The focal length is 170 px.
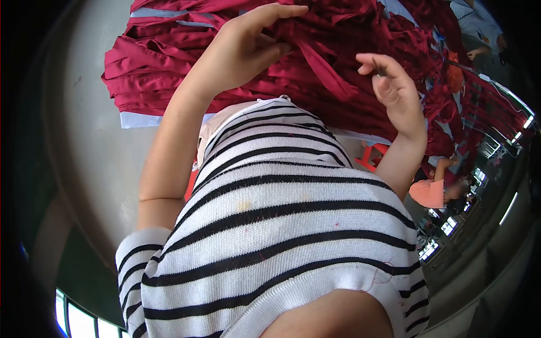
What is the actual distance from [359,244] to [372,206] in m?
0.03

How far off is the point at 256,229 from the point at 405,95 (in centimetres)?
21.1

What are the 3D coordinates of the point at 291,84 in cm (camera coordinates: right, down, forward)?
(3.0, -19.7, 34.6)

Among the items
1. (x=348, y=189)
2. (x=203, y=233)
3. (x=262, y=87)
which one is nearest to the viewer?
(x=203, y=233)

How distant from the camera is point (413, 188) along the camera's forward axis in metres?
1.19

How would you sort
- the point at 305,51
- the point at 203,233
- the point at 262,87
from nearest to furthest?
1. the point at 203,233
2. the point at 305,51
3. the point at 262,87

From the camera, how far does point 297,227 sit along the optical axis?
11.0 centimetres

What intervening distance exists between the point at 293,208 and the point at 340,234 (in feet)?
0.14

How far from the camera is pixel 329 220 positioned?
117mm

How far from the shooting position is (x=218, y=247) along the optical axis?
0.322 ft

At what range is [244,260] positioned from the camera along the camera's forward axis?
0.10m

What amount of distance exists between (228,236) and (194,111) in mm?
128

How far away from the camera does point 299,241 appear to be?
0.359 ft

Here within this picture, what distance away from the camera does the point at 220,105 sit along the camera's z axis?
362mm

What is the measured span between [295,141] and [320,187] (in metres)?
0.10

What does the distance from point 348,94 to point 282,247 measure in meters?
0.19

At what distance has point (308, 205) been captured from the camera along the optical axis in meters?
0.12

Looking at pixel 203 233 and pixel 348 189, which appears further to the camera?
pixel 348 189

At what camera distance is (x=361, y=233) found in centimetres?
12.1

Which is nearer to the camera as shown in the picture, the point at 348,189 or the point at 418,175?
the point at 348,189

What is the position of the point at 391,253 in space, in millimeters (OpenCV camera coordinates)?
(104, 72, 120)

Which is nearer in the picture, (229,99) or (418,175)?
(229,99)

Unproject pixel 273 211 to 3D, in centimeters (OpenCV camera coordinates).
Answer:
(-0.3, 2.4, 10.9)
